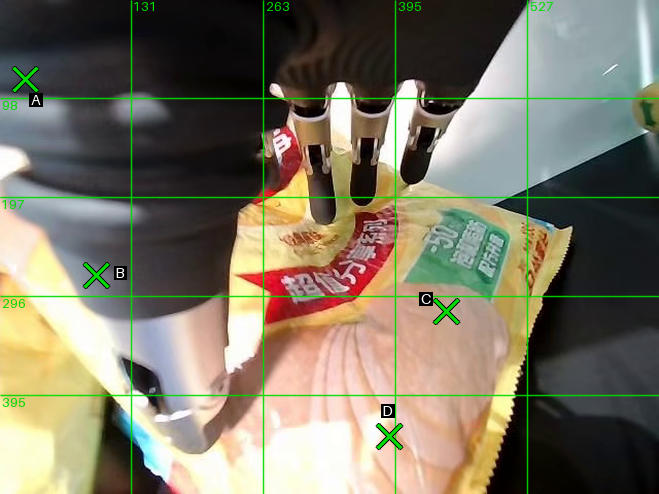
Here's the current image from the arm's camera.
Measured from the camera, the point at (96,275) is 2.2 inches away.
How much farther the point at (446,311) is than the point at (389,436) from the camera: 1.1 inches.
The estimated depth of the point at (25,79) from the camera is 1.5 inches.
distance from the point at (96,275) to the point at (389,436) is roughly 3.3 inches
